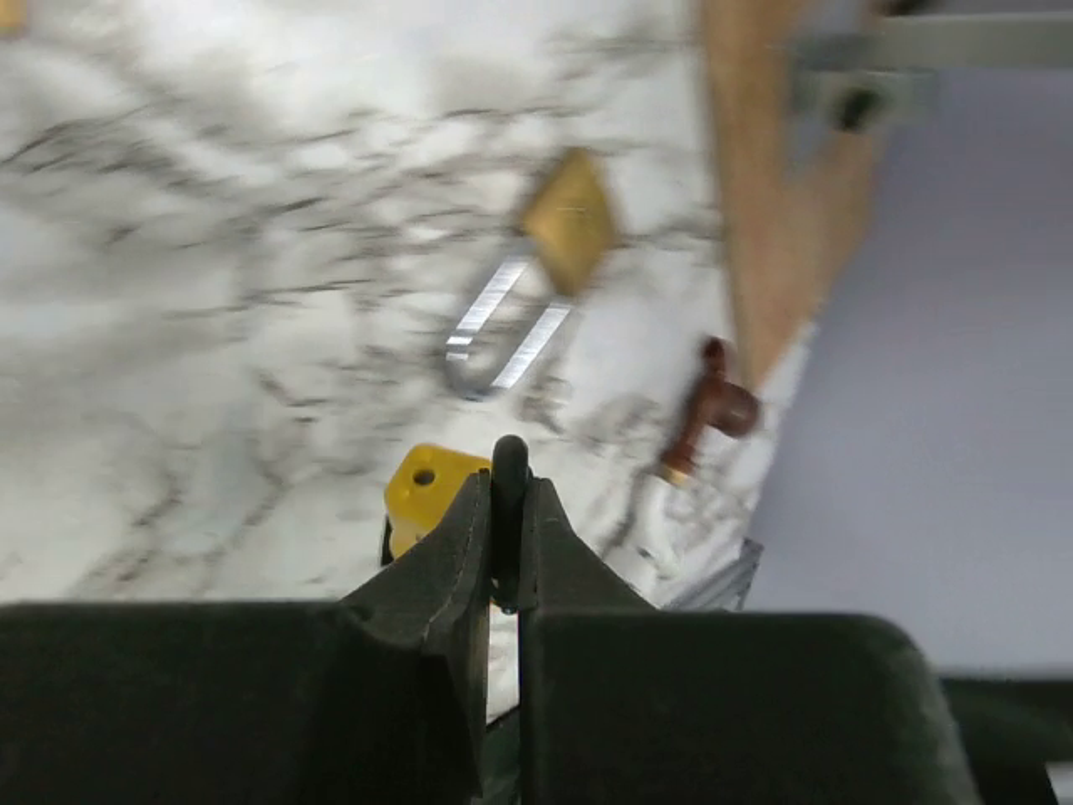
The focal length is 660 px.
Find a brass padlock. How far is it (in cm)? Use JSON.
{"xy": [567, 230], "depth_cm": 28.5}
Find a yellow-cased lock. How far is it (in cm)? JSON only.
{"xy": [430, 477], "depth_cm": 18.5}
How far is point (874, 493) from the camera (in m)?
0.68
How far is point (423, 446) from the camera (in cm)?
18.8
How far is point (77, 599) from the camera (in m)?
0.19
